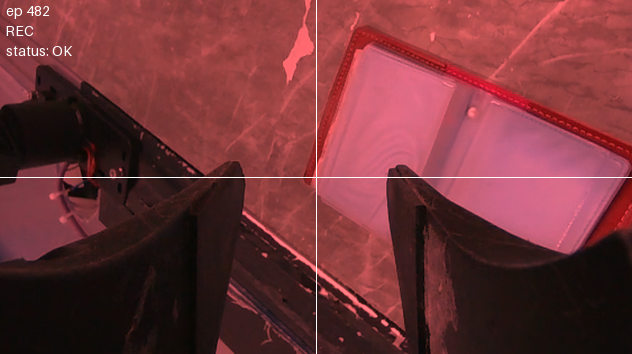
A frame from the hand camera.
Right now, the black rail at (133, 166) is 31 centimetres from the gripper tips.
